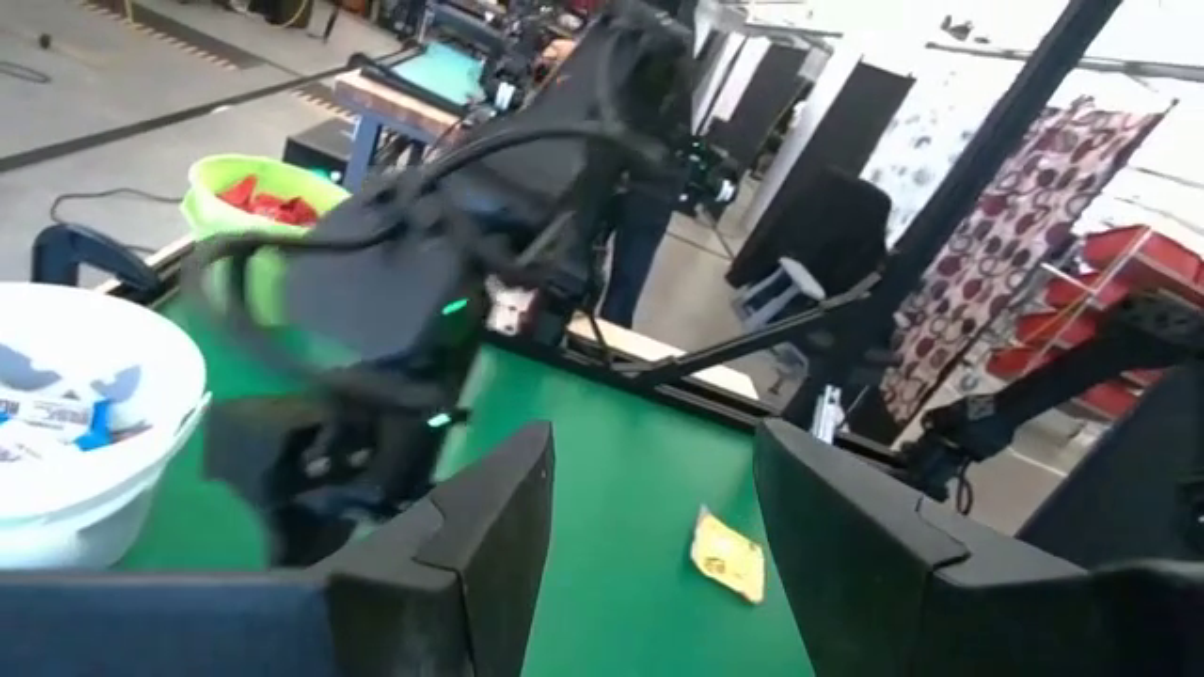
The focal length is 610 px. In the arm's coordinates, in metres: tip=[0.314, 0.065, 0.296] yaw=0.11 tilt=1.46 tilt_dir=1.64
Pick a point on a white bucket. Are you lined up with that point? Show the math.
White bucket: pixel (89, 346)
Going straight down, the gripper lands: below the picture
Offset right in the picture ≈ -0.263 m
Offset up in the picture ≈ 0.235 m
Picture right, in the arm's axes = (cos(yaw), sin(yaw)) = (cos(0.11), sin(0.11)) = (0.994, 0.110)
Picture up, in the arm's axes = (-sin(yaw), cos(yaw)) = (-0.110, 0.994)
Move = offset right * picture right + offset up * picture up = -0.263 * (0.994, 0.110) + 0.235 * (-0.110, 0.994) = (-0.287, 0.205) m
New position = tip + move = (0.314, 0.065) + (-0.287, 0.205) = (0.027, 0.270) m
Distance to move = sqrt((-0.287)^2 + 0.205^2) = 0.353 m
Lined up (within 0.02 m)? 0.353 >= 0.02, so no
